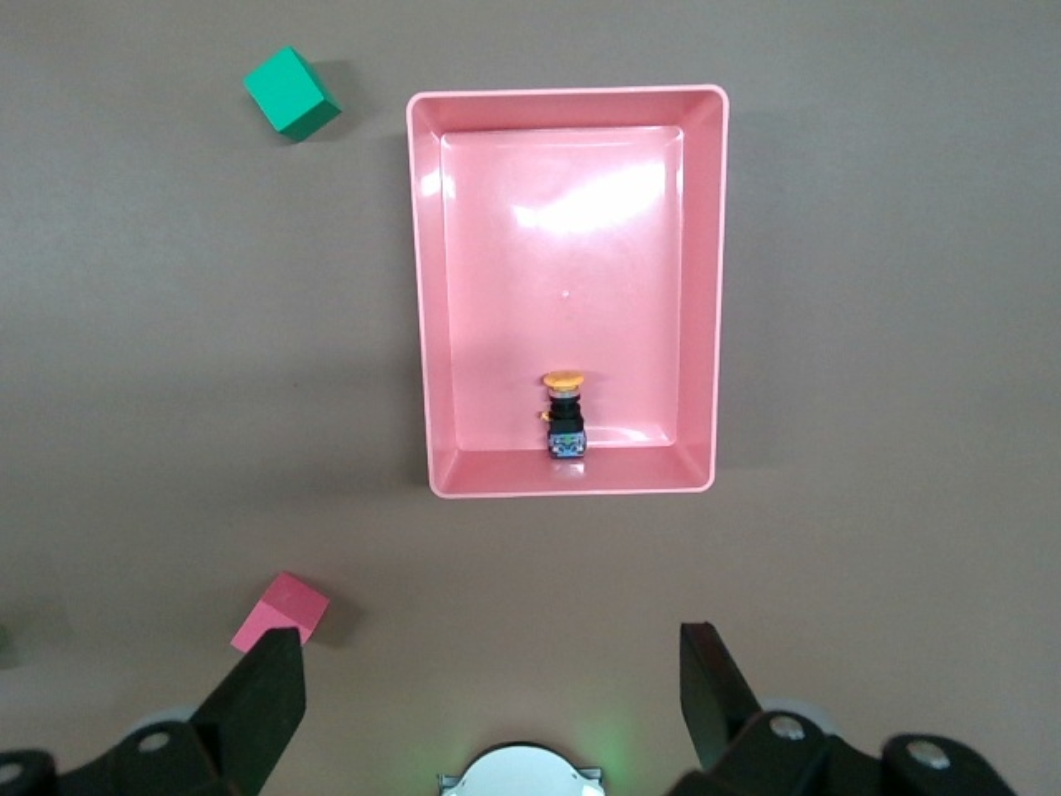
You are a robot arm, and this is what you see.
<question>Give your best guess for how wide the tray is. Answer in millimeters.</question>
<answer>248</answer>
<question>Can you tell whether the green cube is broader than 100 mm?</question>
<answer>no</answer>
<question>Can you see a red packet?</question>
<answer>no</answer>
